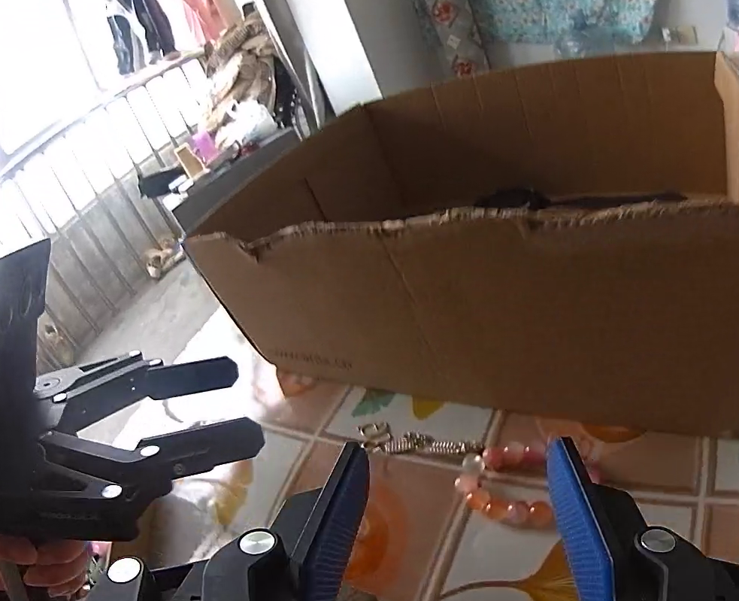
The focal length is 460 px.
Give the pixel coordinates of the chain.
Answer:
(419, 445)

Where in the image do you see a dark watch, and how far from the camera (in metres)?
(524,197), 0.324 metres

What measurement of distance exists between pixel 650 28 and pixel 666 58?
1.906 meters

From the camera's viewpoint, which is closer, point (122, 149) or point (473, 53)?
point (473, 53)

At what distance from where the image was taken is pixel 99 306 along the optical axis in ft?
7.232

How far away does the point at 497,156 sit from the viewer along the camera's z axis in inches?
13.02

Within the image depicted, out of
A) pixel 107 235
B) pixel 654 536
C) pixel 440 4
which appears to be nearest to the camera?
pixel 654 536

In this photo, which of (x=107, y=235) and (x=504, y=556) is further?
(x=107, y=235)

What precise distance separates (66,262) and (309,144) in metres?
2.325

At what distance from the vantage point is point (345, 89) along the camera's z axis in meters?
1.879

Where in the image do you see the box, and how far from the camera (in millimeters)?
(524, 298), 143 millimeters

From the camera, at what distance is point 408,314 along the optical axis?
18.2 cm

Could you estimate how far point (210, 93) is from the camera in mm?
2016

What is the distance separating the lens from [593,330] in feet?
0.446

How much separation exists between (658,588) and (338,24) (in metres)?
2.022

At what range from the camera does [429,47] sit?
6.522 ft

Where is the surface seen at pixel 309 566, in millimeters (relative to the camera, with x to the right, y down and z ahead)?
(-13, 46, 72)

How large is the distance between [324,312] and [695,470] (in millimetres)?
173

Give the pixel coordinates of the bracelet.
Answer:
(509, 509)

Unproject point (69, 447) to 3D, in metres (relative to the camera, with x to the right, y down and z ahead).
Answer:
(-0.125, 0.054, 0.153)

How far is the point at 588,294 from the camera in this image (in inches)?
4.99
